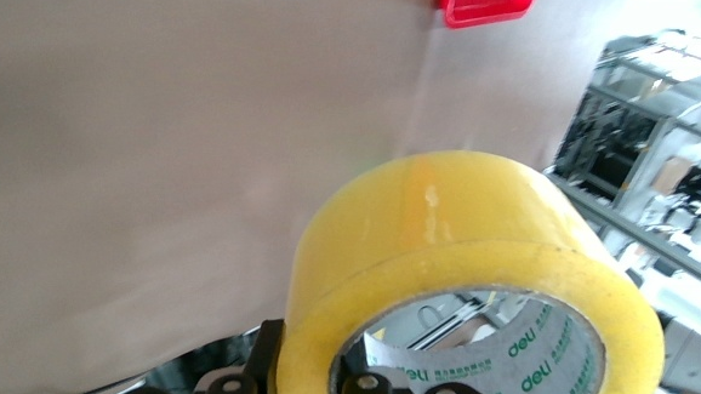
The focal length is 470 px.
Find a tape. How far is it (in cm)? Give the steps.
Position in the image: (428, 224)
Endpoints: (287, 303), (645, 301)
Apparent span = √((645 - 287)² + (303 - 301)²) = 358 px
True span ≈ 9.6 cm
Depth = focal length × true span / apparent span = 470 × 9.6 / 358 = 12.6 cm
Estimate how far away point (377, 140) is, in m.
0.866
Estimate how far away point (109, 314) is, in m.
0.665
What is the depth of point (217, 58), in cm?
57.2
